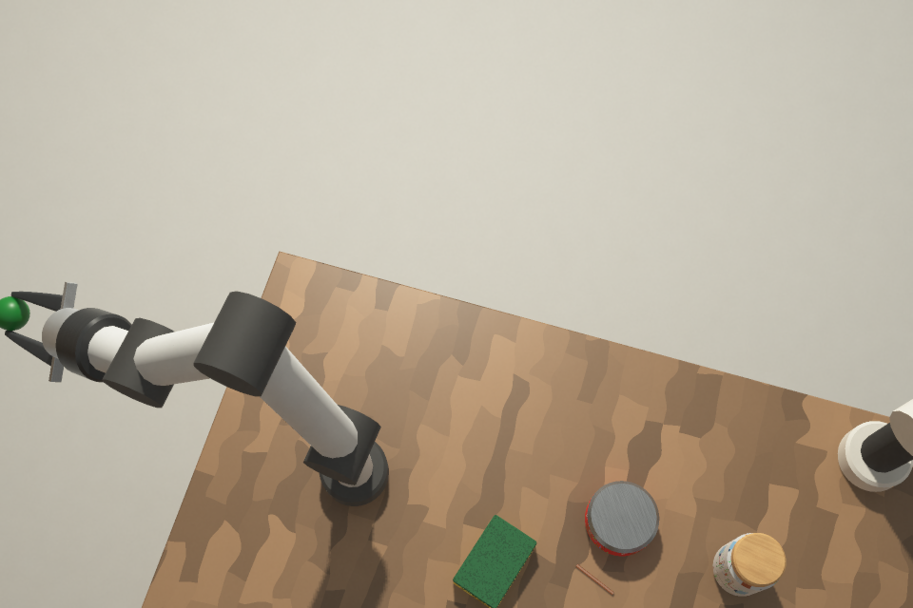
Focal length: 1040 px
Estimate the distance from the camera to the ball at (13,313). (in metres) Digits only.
1.18

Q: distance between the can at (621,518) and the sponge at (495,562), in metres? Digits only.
0.16

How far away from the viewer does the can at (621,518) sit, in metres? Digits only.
1.22

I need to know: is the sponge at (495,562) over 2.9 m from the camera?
No

